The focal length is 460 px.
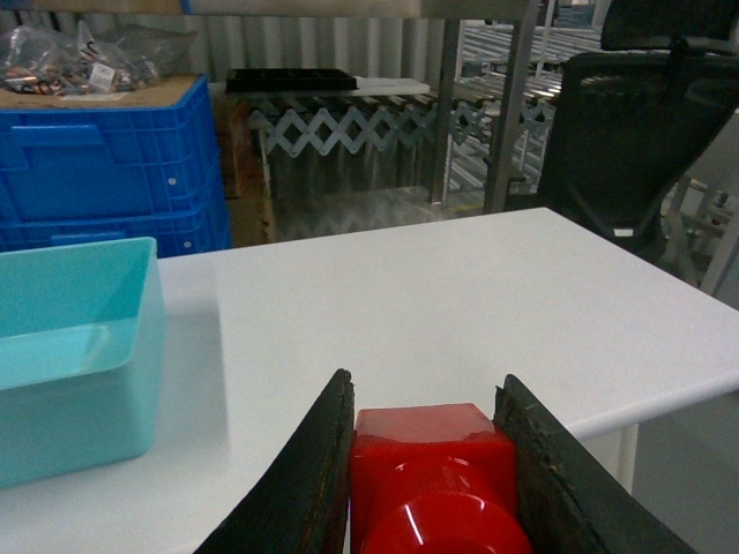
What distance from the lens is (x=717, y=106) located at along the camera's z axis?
3.812 feet

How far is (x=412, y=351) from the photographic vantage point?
20.80 inches

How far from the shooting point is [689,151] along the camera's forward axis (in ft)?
4.12

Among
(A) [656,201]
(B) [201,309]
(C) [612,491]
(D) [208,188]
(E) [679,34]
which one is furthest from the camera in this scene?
(A) [656,201]

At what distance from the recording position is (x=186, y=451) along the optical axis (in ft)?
1.30

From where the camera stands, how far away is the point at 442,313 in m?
0.60

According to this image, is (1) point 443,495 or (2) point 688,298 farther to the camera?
(2) point 688,298

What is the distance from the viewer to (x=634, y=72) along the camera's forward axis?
3.543ft

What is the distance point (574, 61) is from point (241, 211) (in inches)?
34.94

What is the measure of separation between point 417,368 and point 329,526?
0.43m

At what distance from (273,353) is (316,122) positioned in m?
1.32

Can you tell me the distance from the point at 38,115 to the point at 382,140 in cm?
127.6

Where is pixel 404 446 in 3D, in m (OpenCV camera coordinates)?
(0.005, 0.029, 0.085)

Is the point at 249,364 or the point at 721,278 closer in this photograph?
the point at 249,364

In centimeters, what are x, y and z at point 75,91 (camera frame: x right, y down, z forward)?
(-51.0, -33.3, 78.4)

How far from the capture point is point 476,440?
0.285 feet

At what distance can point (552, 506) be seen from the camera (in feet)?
0.24

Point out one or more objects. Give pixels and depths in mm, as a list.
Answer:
- red block [432,485]: 74 mm
